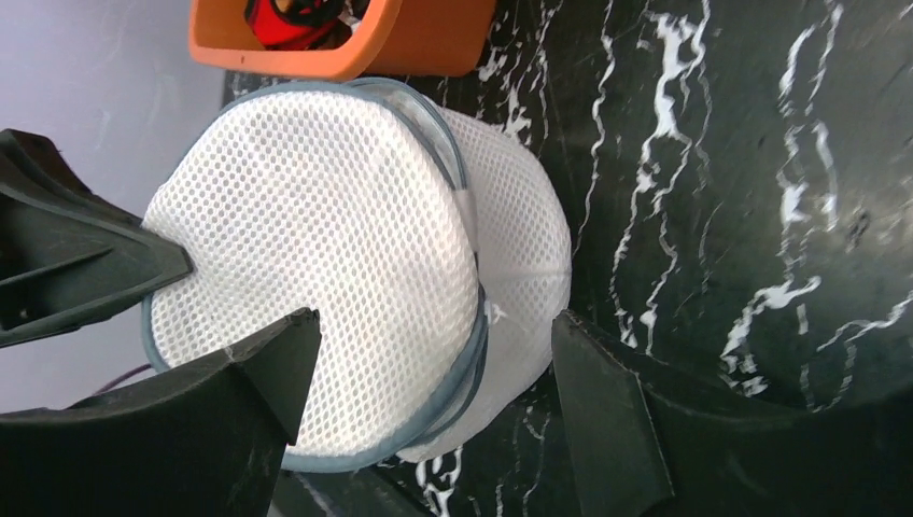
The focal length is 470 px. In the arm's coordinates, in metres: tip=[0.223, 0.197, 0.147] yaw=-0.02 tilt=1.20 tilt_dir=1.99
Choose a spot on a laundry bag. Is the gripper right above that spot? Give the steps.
Laundry bag: at (324, 210)
Going straight down, the gripper lands at: (632, 319)
Error right in the image ≈ -0.063 m
Error up in the image ≈ 0.046 m
Image right, in the arm's axes = (cos(yaw), sin(yaw)) = (cos(-0.02), sin(-0.02)) = (1.000, -0.020)
Image up, in the arm's axes = (-sin(yaw), cos(yaw)) = (0.020, 1.000)
Move = error right × image right + error up × image up = -0.063 × (1.000, -0.020) + 0.046 × (0.020, 1.000) = (-0.062, 0.047) m
Target = tip + move = (0.223, 0.197) + (-0.062, 0.047) = (0.161, 0.244) m
Length of the move = √((-0.062)² + 0.047²) = 0.078 m
Lined up (within 0.02 m)? 0.078 ≥ 0.02, so no
